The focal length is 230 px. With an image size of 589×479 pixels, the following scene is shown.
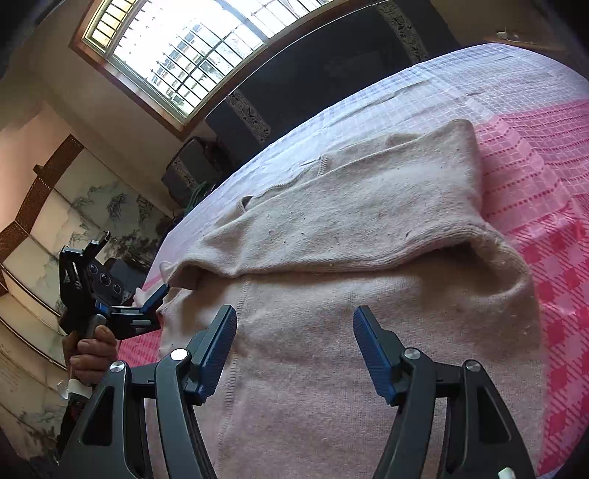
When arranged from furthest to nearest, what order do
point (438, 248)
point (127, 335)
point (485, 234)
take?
point (127, 335) > point (438, 248) > point (485, 234)

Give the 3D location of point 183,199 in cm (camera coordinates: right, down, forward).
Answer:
(-91.0, -42.0, 168.6)

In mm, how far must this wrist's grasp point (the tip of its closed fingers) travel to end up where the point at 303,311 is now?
37

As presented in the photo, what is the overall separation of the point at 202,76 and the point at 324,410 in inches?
78.50

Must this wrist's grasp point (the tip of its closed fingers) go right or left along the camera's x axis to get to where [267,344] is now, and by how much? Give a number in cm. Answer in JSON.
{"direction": "left", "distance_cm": 2.2}

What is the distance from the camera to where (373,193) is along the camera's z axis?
0.190 m

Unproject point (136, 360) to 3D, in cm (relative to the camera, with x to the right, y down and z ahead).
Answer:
(-35.5, 24.8, 37.9)

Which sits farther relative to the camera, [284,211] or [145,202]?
[145,202]

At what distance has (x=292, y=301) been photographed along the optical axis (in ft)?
0.588

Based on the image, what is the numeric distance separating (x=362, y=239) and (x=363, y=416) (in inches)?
4.91

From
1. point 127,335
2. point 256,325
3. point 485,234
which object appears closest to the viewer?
point 485,234

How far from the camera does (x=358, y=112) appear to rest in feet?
1.085

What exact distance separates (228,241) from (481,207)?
283 mm

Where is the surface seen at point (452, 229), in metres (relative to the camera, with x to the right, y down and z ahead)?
(0.089, -0.012, 0.104)

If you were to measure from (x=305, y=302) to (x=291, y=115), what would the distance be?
1216 millimetres

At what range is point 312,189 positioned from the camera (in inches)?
10.19

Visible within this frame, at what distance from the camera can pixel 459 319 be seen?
3.62 inches

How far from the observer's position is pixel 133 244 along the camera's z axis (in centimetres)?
171.5

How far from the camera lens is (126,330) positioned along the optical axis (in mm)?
243

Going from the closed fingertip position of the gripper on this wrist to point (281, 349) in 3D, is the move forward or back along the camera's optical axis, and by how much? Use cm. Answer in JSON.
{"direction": "forward", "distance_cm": 2.9}

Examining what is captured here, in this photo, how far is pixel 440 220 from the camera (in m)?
0.114

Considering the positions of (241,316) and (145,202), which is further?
(145,202)

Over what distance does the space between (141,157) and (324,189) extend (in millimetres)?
2150

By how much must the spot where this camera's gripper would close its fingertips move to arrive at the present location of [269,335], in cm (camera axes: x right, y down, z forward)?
(-2.0, 3.1, 4.2)

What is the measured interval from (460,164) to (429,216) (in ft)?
0.205

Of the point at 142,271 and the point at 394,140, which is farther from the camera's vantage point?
the point at 142,271

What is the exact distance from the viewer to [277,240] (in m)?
0.245
